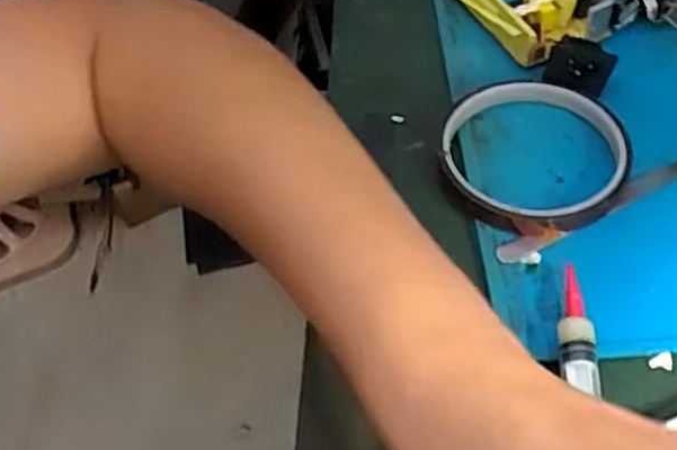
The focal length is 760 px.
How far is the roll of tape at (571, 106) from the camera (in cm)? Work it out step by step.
Endpoints: (438, 156), (632, 156)
True span ≈ 8.9 cm
Span in the image = 632 − 438 = 194 px
Depth = focal length × true span ÷ span in the image = 760 × 8.9 ÷ 194 = 34.9 cm
